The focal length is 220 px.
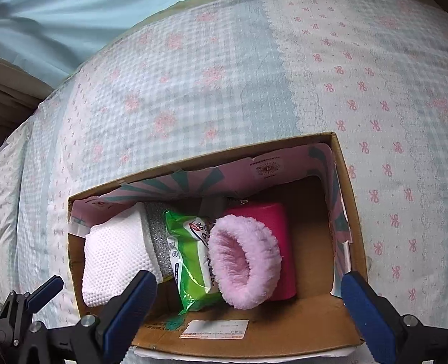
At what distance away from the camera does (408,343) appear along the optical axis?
0.132 ft

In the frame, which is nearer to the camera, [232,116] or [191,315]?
[191,315]

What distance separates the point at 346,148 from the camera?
0.23 meters

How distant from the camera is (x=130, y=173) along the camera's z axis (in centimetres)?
33.3

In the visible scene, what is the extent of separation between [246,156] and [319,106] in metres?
0.15

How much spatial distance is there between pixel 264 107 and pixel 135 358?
45.2cm

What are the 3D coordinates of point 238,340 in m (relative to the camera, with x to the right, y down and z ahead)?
(0.009, 0.125, 0.143)

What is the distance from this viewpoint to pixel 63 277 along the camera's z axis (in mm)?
372

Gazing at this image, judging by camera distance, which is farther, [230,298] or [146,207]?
[146,207]

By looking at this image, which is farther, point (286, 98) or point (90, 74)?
point (90, 74)

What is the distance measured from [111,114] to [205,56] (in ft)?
0.70

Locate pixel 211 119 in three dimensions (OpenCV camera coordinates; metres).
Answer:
(-0.018, -0.087, 0.300)

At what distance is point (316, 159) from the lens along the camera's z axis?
0.18 m

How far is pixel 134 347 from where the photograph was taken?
0.15 m

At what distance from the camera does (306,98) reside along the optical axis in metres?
0.26

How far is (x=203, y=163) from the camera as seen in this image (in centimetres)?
17.9

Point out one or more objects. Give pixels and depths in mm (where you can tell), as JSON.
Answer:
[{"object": "light blue curtain", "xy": [85, 9]}, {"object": "magenta pouch", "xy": [279, 224], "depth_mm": 198}, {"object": "open cardboard box", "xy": [350, 224], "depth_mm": 130}, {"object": "green wipes packet", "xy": [190, 253], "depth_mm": 198}, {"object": "folded white waffle cloth", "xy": [114, 257], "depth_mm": 207}]

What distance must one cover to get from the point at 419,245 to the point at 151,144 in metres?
0.39
